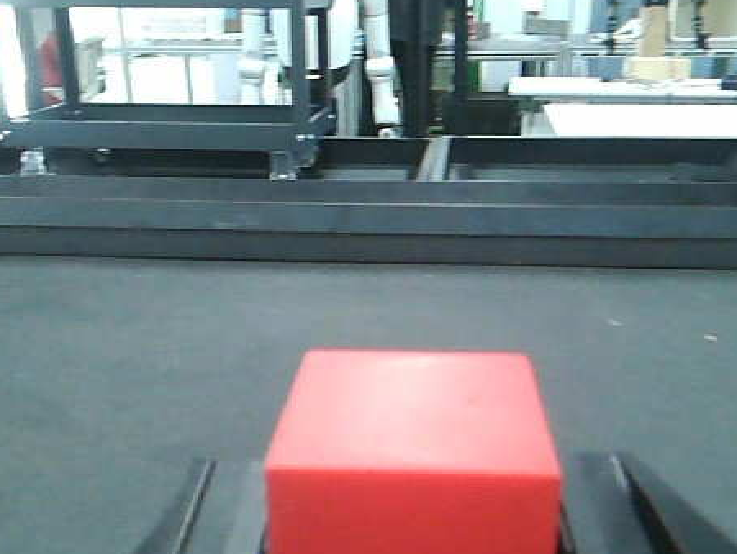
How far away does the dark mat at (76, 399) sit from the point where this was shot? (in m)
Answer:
That's 0.723 meters.
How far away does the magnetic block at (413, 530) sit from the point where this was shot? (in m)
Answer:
That's 0.091 meters.
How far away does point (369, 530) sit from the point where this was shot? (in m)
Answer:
That's 0.091 meters.
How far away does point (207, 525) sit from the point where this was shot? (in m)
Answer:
That's 0.095 meters.
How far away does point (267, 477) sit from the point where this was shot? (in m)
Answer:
That's 0.093 meters.
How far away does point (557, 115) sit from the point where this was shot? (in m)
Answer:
That's 2.344 meters.
